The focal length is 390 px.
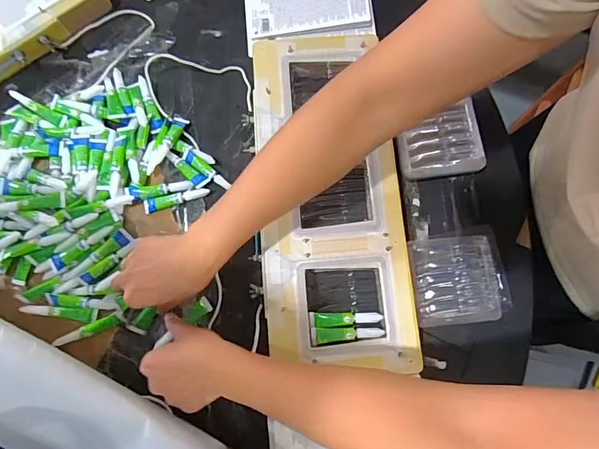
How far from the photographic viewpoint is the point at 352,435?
0.955 feet

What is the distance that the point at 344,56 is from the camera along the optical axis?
514 millimetres

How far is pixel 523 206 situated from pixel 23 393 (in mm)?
595

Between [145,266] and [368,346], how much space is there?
0.828 ft

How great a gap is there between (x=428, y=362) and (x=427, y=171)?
232 mm

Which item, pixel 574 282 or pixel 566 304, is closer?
pixel 574 282

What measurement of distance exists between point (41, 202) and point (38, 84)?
0.193 meters

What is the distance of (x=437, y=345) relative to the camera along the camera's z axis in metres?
0.467

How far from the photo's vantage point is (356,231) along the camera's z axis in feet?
1.523

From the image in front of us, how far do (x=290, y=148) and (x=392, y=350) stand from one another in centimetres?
25.0

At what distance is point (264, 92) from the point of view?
1.652 feet

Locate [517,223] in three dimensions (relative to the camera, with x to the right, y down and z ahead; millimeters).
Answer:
(284, -2, 500)

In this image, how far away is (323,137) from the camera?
33.7 cm

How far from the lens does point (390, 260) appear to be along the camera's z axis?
45.6 cm

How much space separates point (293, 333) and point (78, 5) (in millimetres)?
518

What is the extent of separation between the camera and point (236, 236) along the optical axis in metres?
0.386

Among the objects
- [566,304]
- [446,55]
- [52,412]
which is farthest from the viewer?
[566,304]

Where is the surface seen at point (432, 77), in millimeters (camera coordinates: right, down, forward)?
(97, -107, 284)

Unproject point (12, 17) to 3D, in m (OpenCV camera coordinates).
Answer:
(-0.378, -0.273, 0.538)

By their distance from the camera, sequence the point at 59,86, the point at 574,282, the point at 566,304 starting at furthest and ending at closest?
the point at 59,86 > the point at 566,304 > the point at 574,282

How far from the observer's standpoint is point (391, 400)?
0.298 m

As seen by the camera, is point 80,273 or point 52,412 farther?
point 80,273
